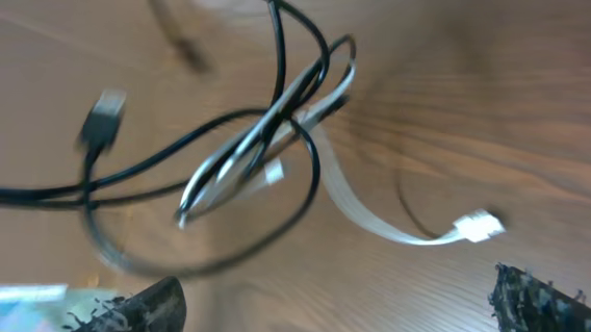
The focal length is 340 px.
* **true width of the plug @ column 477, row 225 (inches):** 1.1
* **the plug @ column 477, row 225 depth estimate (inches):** 10.1
